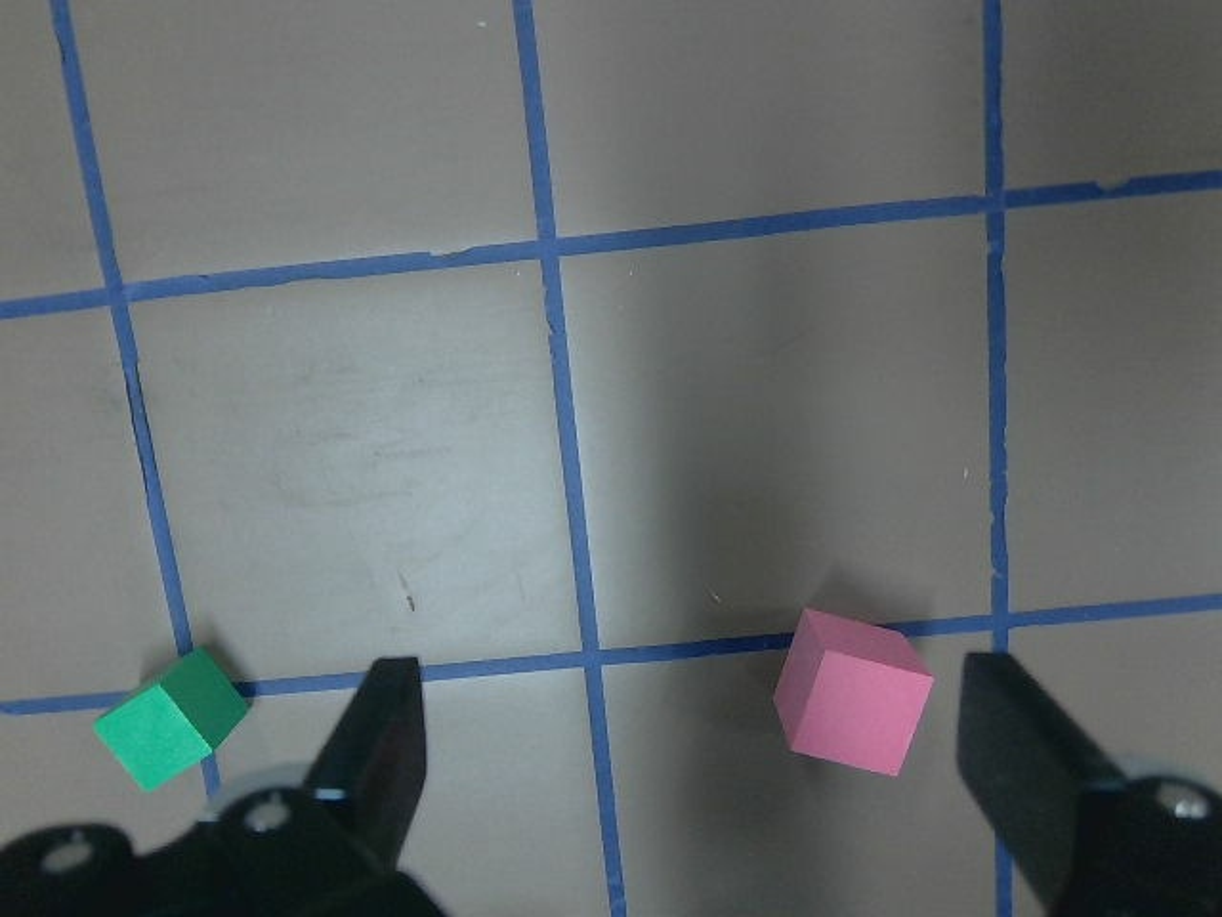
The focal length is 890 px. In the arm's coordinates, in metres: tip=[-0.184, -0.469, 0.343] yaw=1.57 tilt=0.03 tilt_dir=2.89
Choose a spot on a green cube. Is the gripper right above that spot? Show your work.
Green cube: pixel (172, 725)
Spot straight below the gripper: (656, 419)
Offset right in the image ~ -0.260 m
Offset up in the image ~ -0.154 m
Image right, in the arm's axes = (cos(yaw), sin(yaw)) = (cos(1.57), sin(1.57)) = (0.001, 1.000)
Image up, in the arm's axes = (-sin(yaw), cos(yaw)) = (-1.000, 0.001)
Move = offset right * image right + offset up * image up = -0.260 * (0.001, 1.000) + (-0.154) * (-1.000, 0.001) = (0.154, -0.260) m
New position = tip + move = (-0.184, -0.469) + (0.154, -0.260) = (-0.030, -0.729) m
Distance to move = sqrt(0.154**2 + (-0.260)**2) = 0.302 m
Lined up (within 0.02 m)? 0.302 >= 0.02, so no
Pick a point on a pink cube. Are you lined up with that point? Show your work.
Pink cube: pixel (854, 682)
Spot straight below the gripper: (656, 419)
Offset right in the image ~ 0.099 m
Offset up in the image ~ -0.129 m
Image right, in the arm's axes = (cos(yaw), sin(yaw)) = (cos(1.57), sin(1.57)) = (0.001, 1.000)
Image up, in the arm's axes = (-sin(yaw), cos(yaw)) = (-1.000, 0.001)
Move = offset right * image right + offset up * image up = 0.099 * (0.001, 1.000) + (-0.129) * (-1.000, 0.001) = (0.129, 0.099) m
New position = tip + move = (-0.184, -0.469) + (0.129, 0.099) = (-0.055, -0.370) m
Distance to move = sqrt(0.129**2 + 0.099**2) = 0.163 m
Lined up (within 0.02 m)? 0.163 >= 0.02, so no
